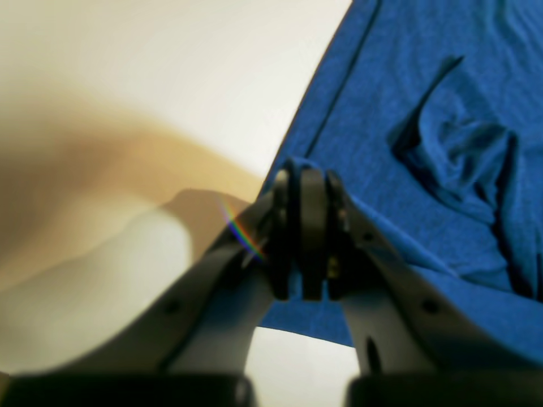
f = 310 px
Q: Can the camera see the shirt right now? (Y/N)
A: Y
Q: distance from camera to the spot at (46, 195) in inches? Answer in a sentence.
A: The spot at (46, 195) sits about 6.0 inches away.
